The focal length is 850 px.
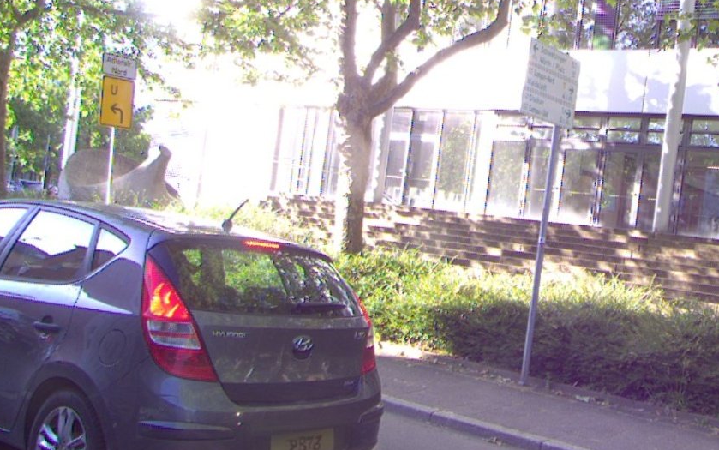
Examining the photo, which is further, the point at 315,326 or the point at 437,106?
the point at 437,106

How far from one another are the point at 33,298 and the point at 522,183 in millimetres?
22705

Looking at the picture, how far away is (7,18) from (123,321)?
1415 centimetres

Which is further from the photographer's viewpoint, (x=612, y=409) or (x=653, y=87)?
(x=653, y=87)

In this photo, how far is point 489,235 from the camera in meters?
19.1

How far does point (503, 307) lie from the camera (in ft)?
32.8

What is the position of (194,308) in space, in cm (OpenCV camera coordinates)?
(-76, 38, 425)

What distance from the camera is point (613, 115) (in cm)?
2292

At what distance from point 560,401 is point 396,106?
17.4 ft

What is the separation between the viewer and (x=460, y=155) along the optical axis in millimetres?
36457

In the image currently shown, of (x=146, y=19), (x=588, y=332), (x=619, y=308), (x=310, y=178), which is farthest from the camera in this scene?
(x=310, y=178)

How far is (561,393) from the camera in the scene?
8762 mm

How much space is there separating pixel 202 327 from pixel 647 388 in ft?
18.6

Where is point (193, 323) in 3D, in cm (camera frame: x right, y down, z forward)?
(-76, 45, 420)

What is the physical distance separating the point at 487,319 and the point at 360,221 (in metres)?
2.82

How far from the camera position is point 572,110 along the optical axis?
29.8 ft

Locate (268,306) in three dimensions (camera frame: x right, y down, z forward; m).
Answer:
(-0.45, 0.41, 4.55)

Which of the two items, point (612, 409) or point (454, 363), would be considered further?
point (454, 363)

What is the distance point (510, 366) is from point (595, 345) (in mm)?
1057

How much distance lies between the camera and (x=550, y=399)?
334 inches

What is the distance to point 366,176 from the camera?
12119 mm

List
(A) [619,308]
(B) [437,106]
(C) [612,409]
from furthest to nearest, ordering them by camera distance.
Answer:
(B) [437,106] > (A) [619,308] > (C) [612,409]

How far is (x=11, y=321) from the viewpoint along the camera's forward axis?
4713mm
